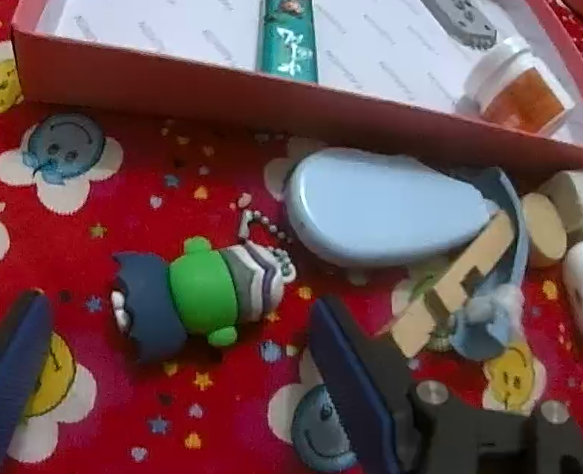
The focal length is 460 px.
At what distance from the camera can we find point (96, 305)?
0.117 m

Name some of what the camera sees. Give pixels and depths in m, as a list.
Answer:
- green lighter [290,34]: 0.170 m
- grey block [453,8]: 0.235 m
- small jar [520,86]: 0.171 m
- light blue case [375,205]: 0.141 m
- red box [122,79]: 0.126 m

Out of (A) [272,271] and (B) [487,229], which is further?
(B) [487,229]

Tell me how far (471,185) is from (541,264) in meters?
0.047

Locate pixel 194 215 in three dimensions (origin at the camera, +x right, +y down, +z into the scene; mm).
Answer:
(-30, -7, 137)

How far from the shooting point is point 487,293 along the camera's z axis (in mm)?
140

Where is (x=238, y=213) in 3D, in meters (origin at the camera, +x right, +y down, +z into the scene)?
(-0.017, -0.007, 0.142)

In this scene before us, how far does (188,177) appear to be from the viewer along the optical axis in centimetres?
14.2

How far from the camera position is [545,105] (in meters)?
0.167

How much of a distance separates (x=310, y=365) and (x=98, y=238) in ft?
0.237

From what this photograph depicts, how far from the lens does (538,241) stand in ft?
0.546

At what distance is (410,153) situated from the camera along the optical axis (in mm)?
167

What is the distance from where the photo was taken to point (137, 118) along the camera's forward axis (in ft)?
0.476

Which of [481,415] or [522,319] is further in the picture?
[522,319]

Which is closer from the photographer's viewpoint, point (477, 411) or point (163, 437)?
point (477, 411)

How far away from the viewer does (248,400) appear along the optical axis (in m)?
0.120

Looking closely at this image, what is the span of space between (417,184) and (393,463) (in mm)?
99

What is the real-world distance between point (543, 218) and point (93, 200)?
0.572 ft
